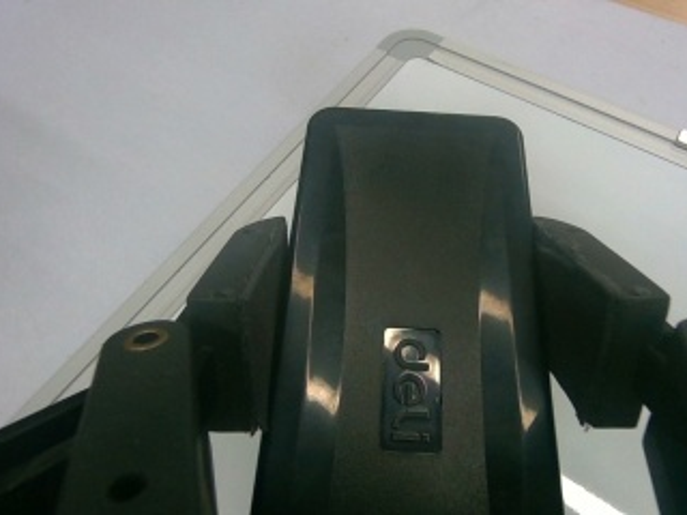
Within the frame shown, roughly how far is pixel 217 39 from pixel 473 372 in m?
0.247

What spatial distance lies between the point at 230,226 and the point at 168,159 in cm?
5.3

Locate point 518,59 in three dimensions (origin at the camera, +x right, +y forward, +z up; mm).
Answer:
(91, 237, 104)

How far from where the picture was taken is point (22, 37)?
0.268 meters

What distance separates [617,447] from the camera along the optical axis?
0.142 m

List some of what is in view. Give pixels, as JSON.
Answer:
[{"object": "black whiteboard eraser", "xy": [411, 322]}]

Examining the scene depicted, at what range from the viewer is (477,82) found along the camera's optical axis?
0.218 metres

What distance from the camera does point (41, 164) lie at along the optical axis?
0.722ft

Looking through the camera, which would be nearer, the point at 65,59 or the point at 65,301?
the point at 65,301

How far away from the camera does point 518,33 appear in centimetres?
24.7

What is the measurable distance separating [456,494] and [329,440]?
2.0 cm

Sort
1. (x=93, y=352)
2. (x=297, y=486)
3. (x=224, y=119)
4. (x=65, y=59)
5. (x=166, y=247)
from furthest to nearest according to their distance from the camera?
(x=65, y=59)
(x=224, y=119)
(x=166, y=247)
(x=93, y=352)
(x=297, y=486)

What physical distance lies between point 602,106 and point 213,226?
0.587 feet

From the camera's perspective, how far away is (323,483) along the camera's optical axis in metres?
0.070

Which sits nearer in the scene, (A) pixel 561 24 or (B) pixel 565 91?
(B) pixel 565 91

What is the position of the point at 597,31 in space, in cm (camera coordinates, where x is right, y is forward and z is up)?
(13.9, 24.5, 12.4)

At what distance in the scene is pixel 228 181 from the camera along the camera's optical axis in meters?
0.208

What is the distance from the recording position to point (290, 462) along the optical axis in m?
0.071
